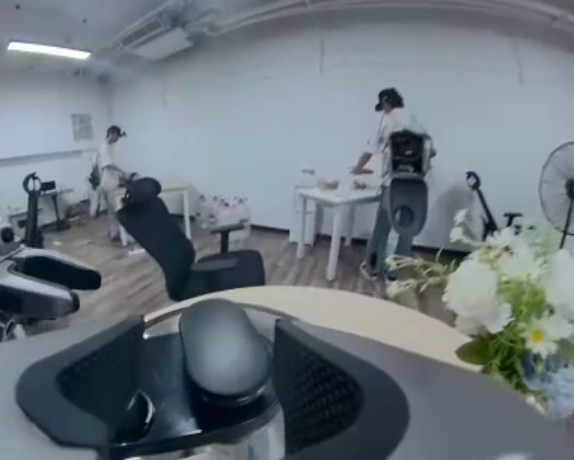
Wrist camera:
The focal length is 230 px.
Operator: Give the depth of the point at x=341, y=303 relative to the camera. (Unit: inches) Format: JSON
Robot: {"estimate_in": 27.5}
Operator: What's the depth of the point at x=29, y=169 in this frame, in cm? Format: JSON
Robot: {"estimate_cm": 213.6}
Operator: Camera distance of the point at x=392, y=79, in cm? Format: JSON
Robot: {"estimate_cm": 237.3}
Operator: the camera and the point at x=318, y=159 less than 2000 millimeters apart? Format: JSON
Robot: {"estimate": false}
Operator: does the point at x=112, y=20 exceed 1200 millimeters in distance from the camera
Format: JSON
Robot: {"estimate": true}
